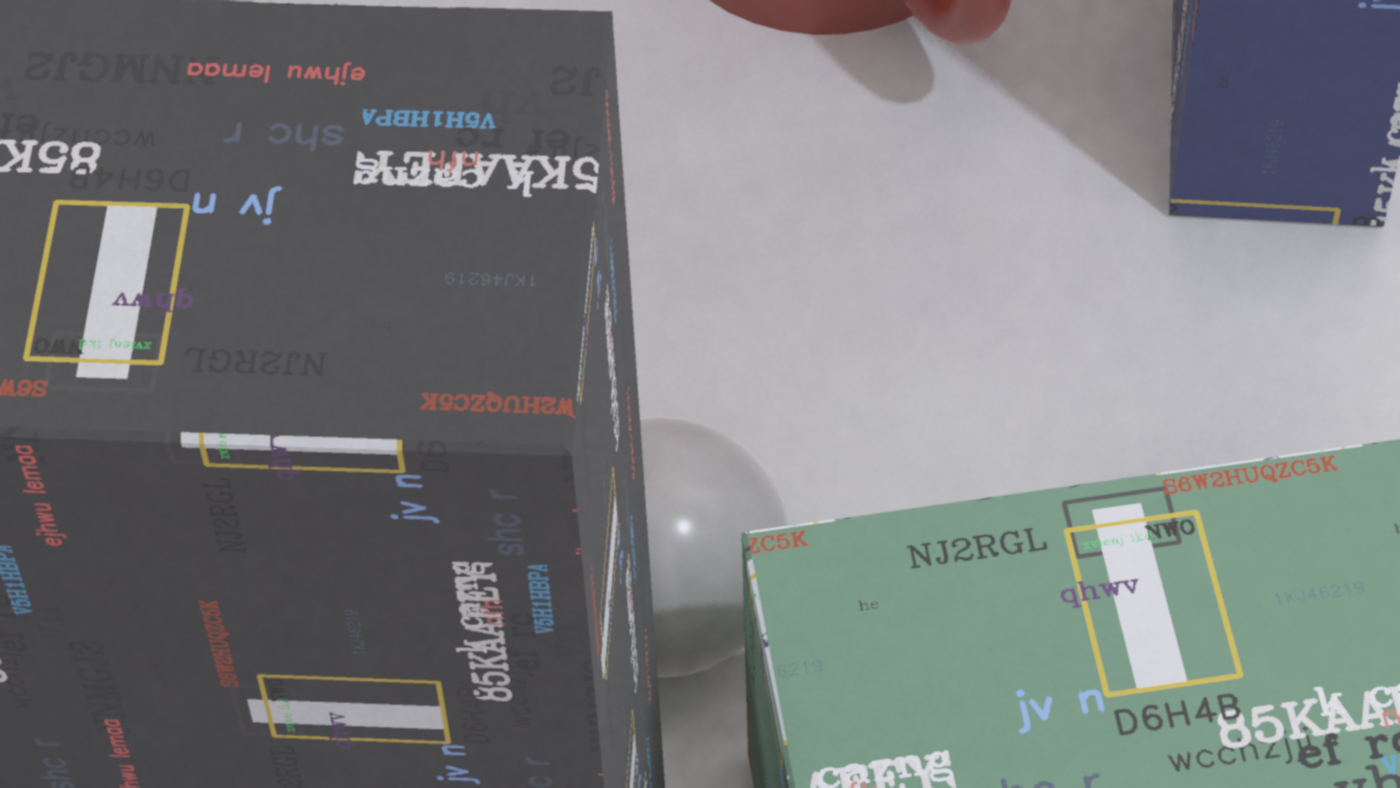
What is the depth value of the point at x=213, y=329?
15.5 in
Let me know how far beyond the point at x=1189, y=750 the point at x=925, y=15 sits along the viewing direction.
5.4 in
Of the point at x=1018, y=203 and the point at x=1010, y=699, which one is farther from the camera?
the point at x=1018, y=203
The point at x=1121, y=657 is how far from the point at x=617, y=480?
4.3 in
